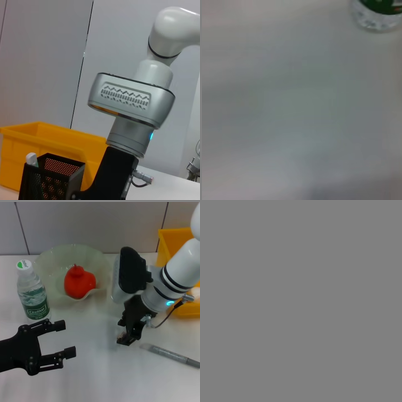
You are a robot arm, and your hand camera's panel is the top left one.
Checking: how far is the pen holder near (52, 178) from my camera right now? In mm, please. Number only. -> 363
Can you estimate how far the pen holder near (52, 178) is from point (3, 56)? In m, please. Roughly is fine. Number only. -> 0.32
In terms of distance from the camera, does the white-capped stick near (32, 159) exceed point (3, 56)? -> nope
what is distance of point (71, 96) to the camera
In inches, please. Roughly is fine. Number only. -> 35
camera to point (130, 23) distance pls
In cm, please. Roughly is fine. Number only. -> 87
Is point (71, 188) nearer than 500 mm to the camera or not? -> yep
